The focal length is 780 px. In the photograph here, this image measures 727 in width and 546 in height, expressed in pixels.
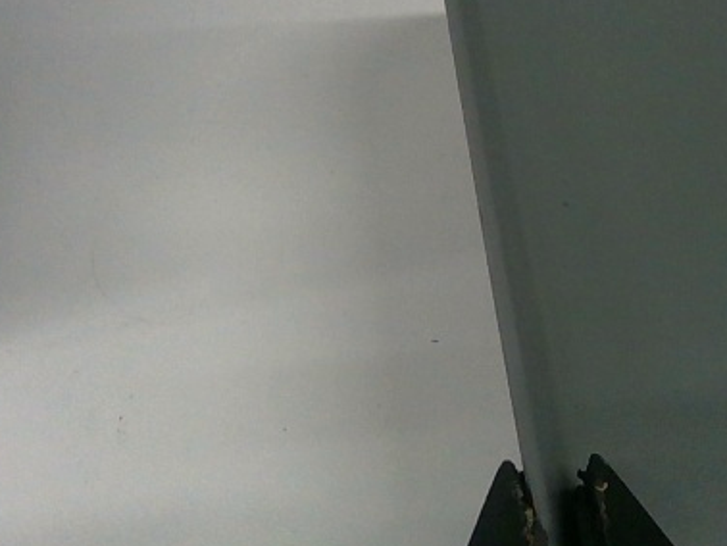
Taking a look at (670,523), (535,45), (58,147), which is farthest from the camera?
(58,147)

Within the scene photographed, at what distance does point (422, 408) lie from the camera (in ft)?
0.55

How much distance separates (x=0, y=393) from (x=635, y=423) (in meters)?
0.14

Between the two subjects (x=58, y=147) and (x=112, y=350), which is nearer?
(x=112, y=350)

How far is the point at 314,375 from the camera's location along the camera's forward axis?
0.568 feet

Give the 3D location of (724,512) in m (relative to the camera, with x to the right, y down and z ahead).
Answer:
(0.048, 0.032, 0.096)

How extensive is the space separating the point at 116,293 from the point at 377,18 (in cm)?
11.1

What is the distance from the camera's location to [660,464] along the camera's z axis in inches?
3.99

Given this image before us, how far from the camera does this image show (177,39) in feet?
0.76

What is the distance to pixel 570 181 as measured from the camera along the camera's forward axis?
130 mm

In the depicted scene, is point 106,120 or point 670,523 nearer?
point 670,523

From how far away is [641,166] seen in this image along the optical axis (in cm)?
13.0

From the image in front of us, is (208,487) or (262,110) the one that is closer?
(208,487)

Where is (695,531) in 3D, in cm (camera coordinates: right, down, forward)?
(4.3, 3.4, 9.5)

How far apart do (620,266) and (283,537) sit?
0.280 ft

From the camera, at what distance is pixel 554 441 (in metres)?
0.11

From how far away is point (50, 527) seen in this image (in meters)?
0.16

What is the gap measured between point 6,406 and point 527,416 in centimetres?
11.7

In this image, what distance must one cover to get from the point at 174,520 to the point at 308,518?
0.03 m

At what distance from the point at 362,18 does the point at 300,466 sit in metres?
0.14

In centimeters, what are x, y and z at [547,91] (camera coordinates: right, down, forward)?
(3.4, -3.4, 14.2)

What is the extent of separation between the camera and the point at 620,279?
4.68 inches

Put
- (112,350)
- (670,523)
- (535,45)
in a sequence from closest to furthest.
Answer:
(670,523) → (535,45) → (112,350)
